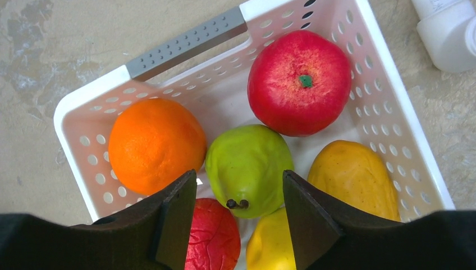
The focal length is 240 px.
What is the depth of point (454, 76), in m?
0.204
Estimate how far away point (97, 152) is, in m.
0.181
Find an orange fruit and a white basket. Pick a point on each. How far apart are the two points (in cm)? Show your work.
Orange fruit: at (158, 140), depth ~ 16.4 cm
White basket: at (377, 123), depth ~ 16.9 cm
Gap in the image plane ~ 15.1 cm
Depth gap = 16.9 - 16.4 = 0.5 cm
Straight-line distance = sqrt(gap in the image plane**2 + depth gap**2) = sqrt(15.1**2 + 0.5**2) = 15.1 cm
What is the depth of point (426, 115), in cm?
20.8
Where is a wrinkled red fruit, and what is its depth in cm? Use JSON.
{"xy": [214, 250], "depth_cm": 17.7}
